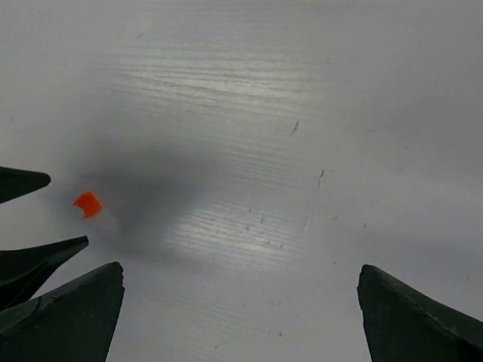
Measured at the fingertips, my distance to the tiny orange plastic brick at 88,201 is 23.6 centimetres.
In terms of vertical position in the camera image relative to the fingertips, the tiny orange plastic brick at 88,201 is further up.
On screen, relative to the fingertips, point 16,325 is lower.
